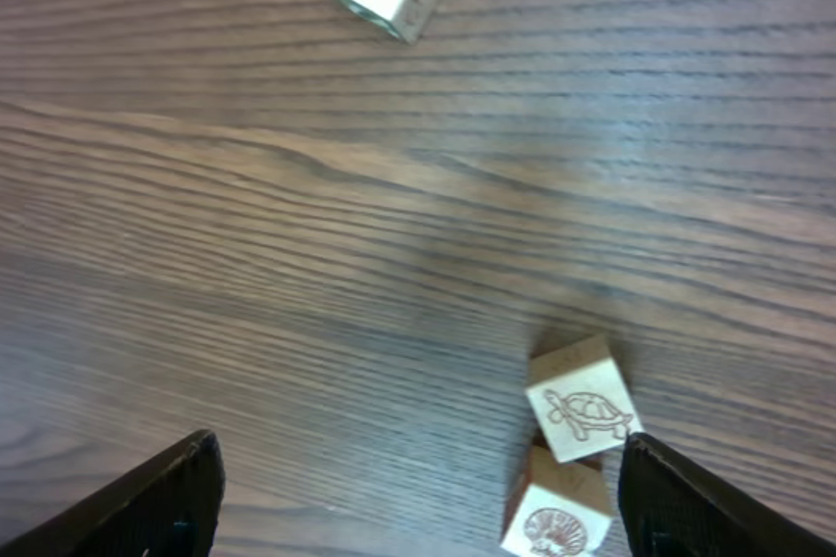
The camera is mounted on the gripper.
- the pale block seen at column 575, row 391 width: 3cm
